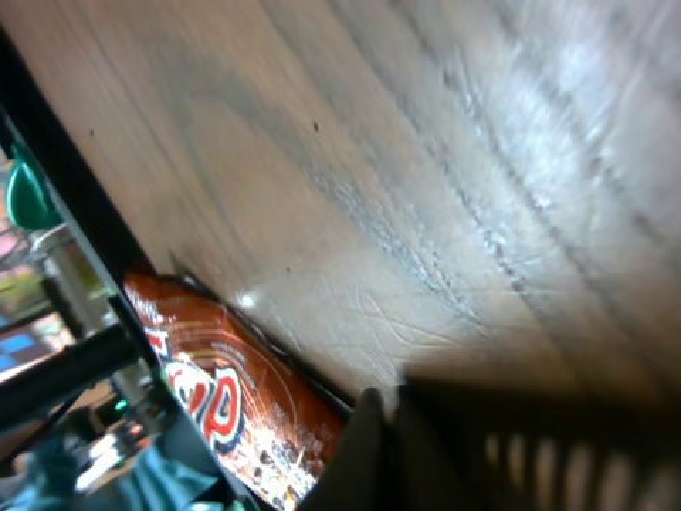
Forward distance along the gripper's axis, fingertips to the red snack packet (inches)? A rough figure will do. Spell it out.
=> One inch.
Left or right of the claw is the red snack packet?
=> Left.
